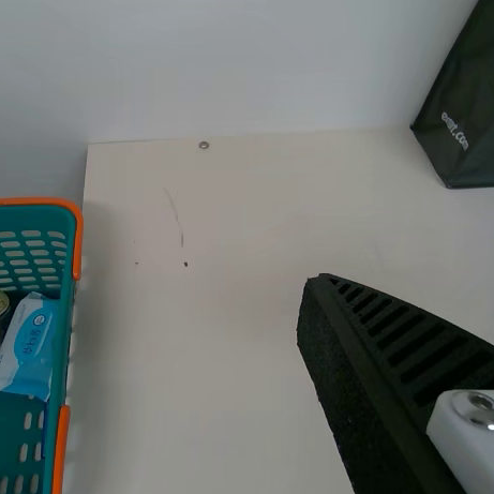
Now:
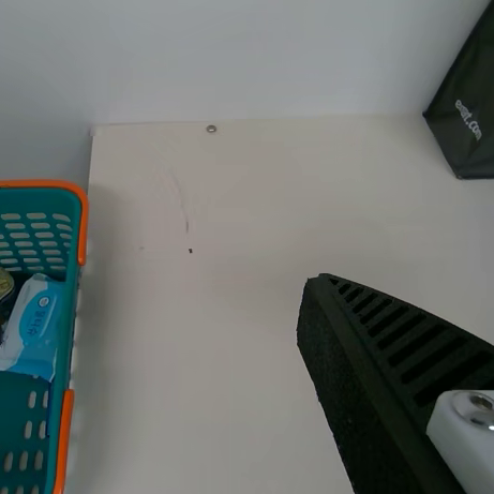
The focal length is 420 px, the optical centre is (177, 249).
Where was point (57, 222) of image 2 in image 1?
[52, 239]
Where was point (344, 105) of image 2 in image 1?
[333, 120]
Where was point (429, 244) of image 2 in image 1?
[422, 253]
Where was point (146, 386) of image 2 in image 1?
[143, 401]
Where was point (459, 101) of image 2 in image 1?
[445, 113]
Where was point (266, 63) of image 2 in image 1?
[255, 80]
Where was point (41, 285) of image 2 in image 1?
[36, 304]
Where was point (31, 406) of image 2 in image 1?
[27, 428]
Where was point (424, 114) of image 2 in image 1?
[412, 126]
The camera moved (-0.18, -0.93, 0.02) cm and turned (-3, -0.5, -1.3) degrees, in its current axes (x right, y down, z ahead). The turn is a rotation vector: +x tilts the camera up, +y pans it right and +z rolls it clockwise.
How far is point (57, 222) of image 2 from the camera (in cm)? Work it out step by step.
In image 1: (52, 239)
Lens distortion: small
With the camera's turn undone = (52, 239) rotated by (3, 0.5, 1.3) degrees = (56, 214)
Shift in y = 214 - 222 = -8 px, too small to triangulate
Depth ≈ 52.9 cm
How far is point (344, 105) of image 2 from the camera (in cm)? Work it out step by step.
In image 1: (333, 120)
Lens distortion: small
With the camera's turn undone = (333, 120) rotated by (3, 0.5, 1.3) degrees = (343, 99)
Shift in y = 99 - 105 = -6 px, too small to triangulate
Depth ≈ 59.1 cm
